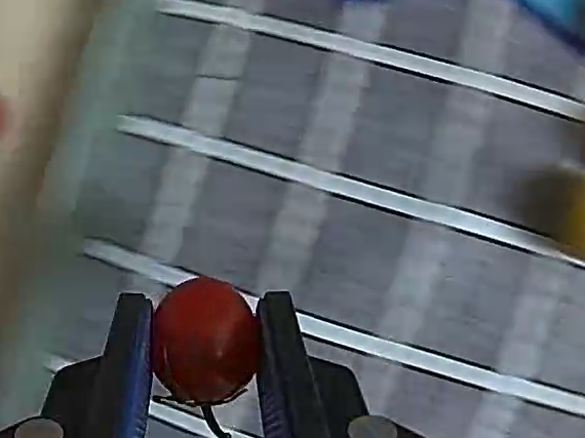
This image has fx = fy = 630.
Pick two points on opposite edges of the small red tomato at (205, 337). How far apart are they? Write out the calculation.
Real size ≈ 2.3 cm
Edges: (205, 278), (205, 403)
Size in the image = 403 - 278 = 125 px
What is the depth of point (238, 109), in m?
0.20
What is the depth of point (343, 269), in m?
0.18
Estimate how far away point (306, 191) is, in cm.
18.9
